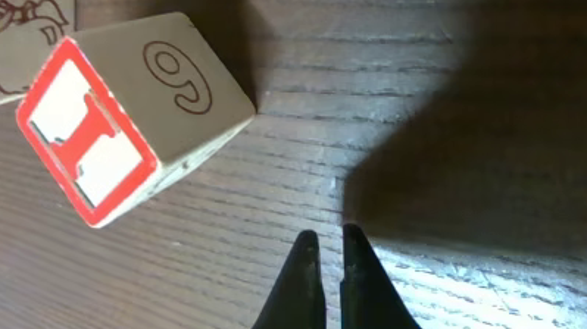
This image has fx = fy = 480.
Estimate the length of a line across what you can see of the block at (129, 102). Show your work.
Real span ~ 4.0 cm
Edge pixels: (44, 161), (209, 48)
Span in pixels = sqrt((209 - 44)**2 + (161 - 48)**2) = 200 px
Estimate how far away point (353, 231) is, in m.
0.09
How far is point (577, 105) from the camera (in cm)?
7.7
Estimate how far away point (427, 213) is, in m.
0.09
